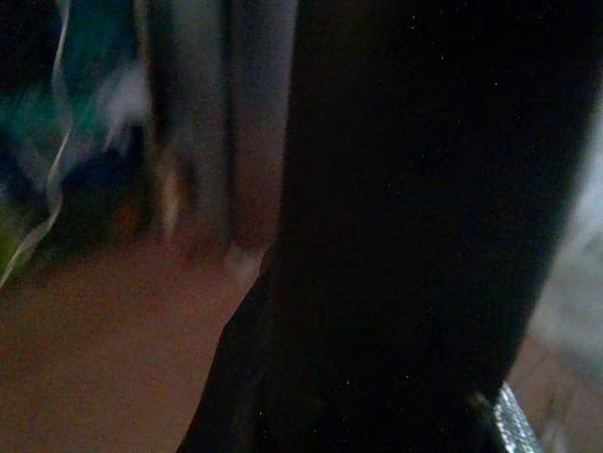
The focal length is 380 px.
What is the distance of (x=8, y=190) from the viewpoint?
31.34 inches

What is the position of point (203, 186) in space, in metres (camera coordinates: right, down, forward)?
(-0.249, -0.089, 0.948)

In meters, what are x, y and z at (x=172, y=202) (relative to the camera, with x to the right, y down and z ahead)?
(-0.363, -0.054, 1.052)

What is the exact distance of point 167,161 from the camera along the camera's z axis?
1.063 m

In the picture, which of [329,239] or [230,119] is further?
[230,119]

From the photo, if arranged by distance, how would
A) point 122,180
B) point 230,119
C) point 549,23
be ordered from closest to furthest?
point 549,23 → point 230,119 → point 122,180

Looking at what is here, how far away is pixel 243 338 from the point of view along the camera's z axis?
6.6 cm

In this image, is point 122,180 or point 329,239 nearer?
point 329,239

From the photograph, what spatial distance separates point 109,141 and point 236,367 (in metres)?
0.861

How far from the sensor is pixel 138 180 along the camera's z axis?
978 mm

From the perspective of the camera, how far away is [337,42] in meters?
0.045

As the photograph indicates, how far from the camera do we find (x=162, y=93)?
37.40 inches

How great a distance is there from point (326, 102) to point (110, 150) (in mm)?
957

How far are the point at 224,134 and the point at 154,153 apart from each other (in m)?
0.353

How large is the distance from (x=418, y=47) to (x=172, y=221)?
112.1 centimetres

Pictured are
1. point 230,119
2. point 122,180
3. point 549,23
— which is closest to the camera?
point 549,23

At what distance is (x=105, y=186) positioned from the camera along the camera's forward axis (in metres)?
0.922

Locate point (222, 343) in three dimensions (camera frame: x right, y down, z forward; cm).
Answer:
(-1.5, 2.2, 6.8)

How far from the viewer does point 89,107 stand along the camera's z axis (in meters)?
0.739

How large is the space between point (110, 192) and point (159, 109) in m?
0.247

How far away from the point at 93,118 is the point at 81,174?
0.576 feet

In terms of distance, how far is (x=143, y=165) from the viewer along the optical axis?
96.2 centimetres
